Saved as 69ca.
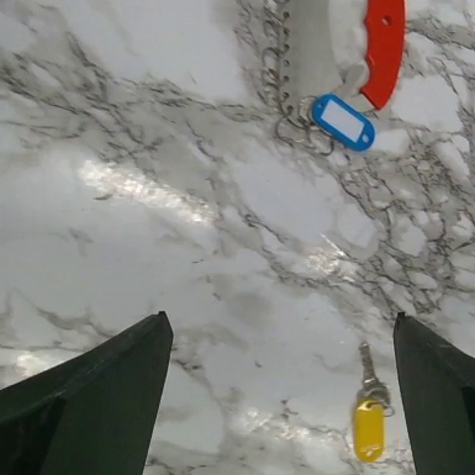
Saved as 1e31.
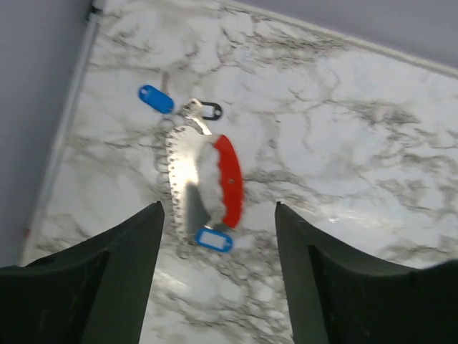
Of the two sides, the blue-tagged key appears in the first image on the right.
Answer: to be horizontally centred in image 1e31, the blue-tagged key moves right.
